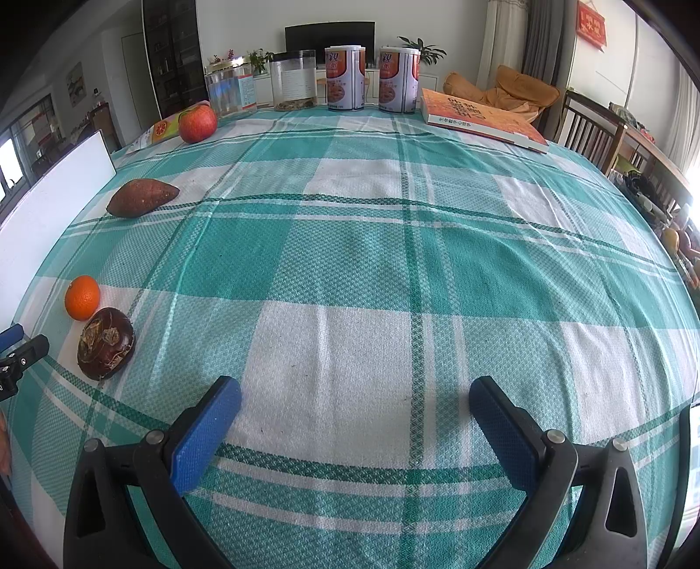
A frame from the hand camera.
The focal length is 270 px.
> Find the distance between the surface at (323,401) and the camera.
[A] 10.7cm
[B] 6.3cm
A
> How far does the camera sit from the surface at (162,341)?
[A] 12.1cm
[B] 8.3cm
A
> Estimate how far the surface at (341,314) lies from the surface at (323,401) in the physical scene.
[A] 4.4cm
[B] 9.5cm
A
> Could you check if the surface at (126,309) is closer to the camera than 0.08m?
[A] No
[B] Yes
A
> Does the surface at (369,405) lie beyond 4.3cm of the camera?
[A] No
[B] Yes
B
